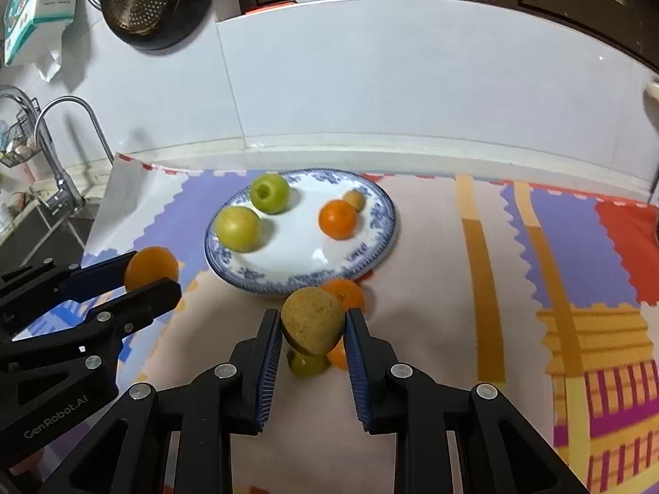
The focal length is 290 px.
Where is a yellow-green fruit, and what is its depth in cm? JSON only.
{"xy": [312, 312], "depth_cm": 10.9}
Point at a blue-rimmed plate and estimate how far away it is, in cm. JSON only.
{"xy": [296, 257], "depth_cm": 29.6}
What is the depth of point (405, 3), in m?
0.233
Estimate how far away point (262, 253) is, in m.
0.307
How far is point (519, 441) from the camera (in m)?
0.044
